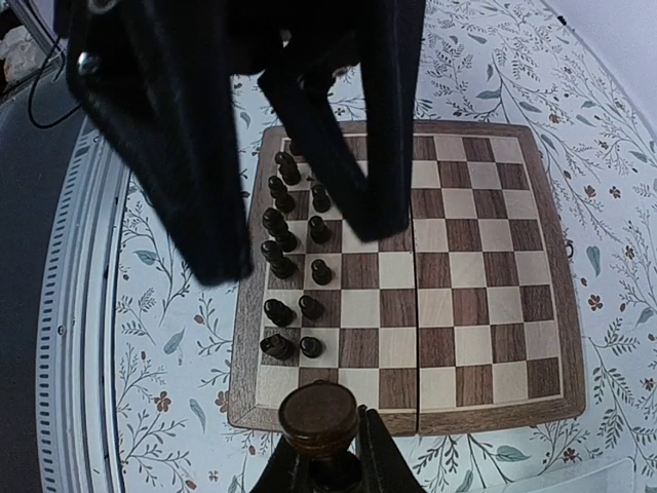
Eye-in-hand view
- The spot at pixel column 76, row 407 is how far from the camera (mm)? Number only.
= 271
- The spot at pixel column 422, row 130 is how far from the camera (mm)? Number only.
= 326
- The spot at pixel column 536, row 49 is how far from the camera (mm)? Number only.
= 408
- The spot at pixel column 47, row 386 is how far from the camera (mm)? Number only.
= 280
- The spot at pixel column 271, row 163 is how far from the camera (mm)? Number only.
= 329
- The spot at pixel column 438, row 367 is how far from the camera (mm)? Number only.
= 239
